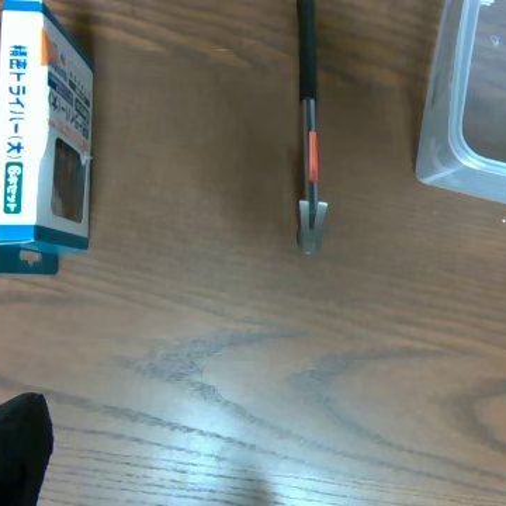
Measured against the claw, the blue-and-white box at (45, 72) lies left.
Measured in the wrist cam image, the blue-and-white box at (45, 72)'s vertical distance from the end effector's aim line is 5 cm up.
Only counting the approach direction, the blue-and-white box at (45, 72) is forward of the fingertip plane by 19 cm.
